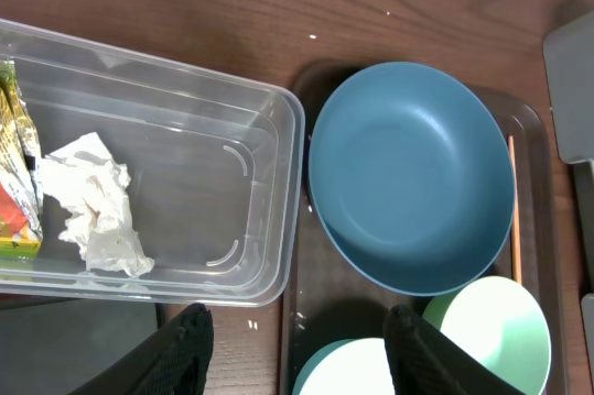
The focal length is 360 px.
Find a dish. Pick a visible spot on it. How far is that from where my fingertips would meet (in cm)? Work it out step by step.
Where the fingertips would meet: at (293, 324), depth: about 9.5 cm
Dish: at (410, 176), depth: about 35.3 cm
Ahead = object depth - fingertip depth = 35.3 - 9.5 = 25.8 cm
Right of the fingertips: about 11.3 cm
Down from the fingertips: about -5.5 cm
Total distance = sqrt(ahead^2 + right^2 + down^2) = sqrt(25.8^2 + 11.3^2 + (-5.5)^2) = 28.7 cm
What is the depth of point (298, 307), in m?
0.30
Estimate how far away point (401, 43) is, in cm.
38.2
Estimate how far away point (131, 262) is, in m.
0.23
